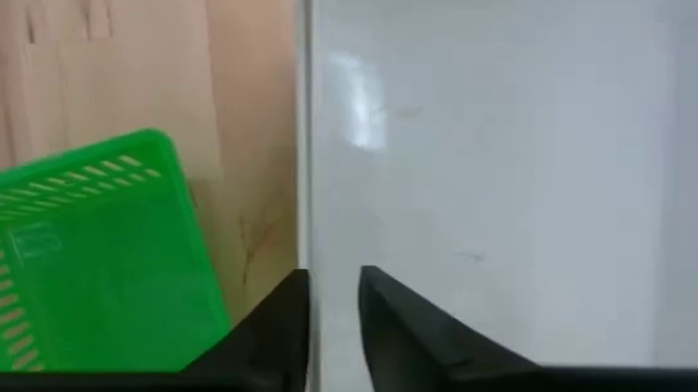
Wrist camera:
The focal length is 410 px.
The green basket at column 48, row 274 sideways from the fingers: how far?
a: left: 134 mm b: right: 134 mm
Answer: a: left: 134 mm
Along the approach direction, how far must the gripper still advance to reach the green basket at column 48, row 274?
a: 88 mm b: 171 mm c: 645 mm d: 332 mm
Answer: a: 88 mm
